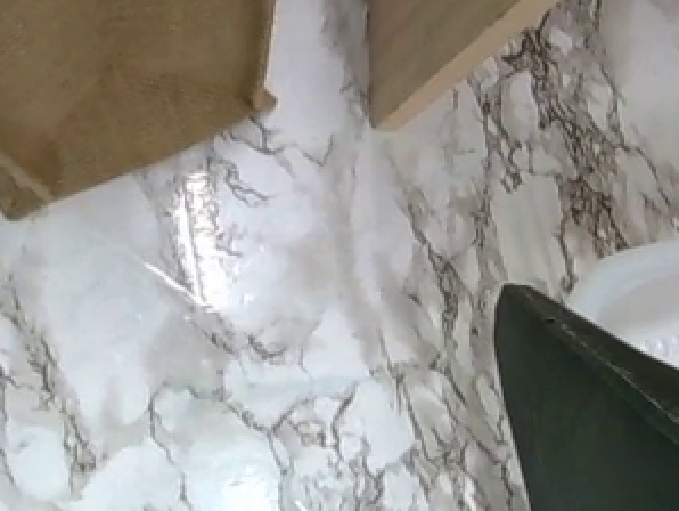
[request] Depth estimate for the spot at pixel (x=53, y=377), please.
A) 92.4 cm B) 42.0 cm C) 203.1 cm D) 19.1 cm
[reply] B
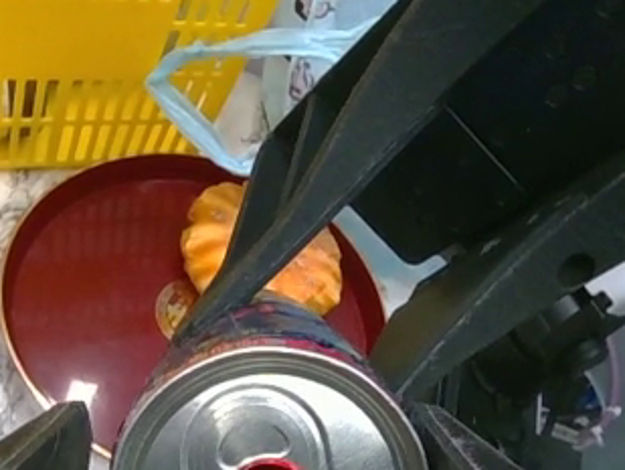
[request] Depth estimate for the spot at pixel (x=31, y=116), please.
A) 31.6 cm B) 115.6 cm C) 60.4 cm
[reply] C
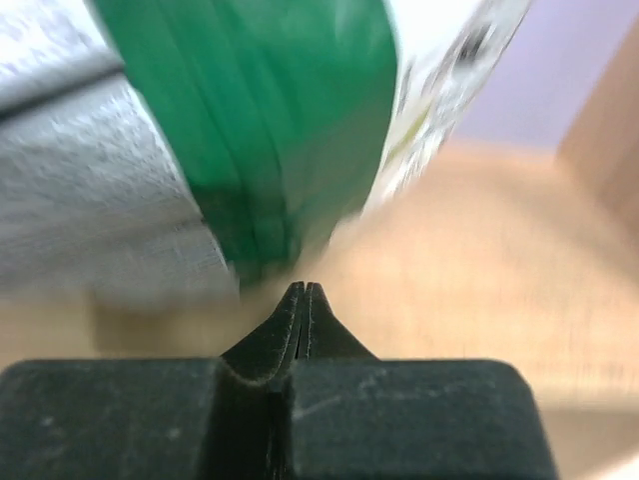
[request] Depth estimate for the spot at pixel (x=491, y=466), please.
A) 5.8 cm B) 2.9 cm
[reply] B
